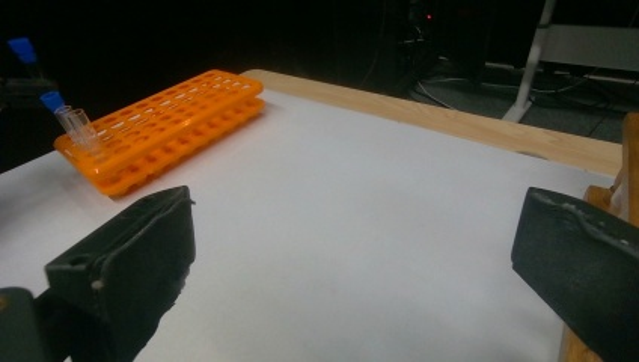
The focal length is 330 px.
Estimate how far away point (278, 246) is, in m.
0.29
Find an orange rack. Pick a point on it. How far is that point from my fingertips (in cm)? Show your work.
Where the fingertips would meet: pixel (344, 205), depth ≈ 11.2 cm
Orange rack: pixel (151, 133), depth ≈ 37.7 cm
Ahead = object depth − fingertip depth = 37.7 − 11.2 = 26.5 cm
Right of the fingertips ≈ -20.2 cm
Down from the fingertips ≈ -6.4 cm
Total distance = √(ahead² + right² + down²) = √(26.5² + (-20.2)² + (-6.4)²) = 33.9 cm
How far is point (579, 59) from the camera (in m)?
1.33
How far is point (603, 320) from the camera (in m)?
0.06
